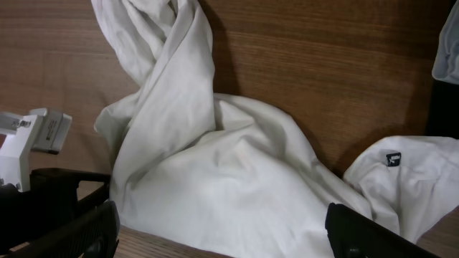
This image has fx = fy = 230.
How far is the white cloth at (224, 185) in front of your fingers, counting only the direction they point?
Close to 12.0 cm.
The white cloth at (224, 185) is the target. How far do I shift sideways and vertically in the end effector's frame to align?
Move 0.4 cm to the left and 8.1 cm down.
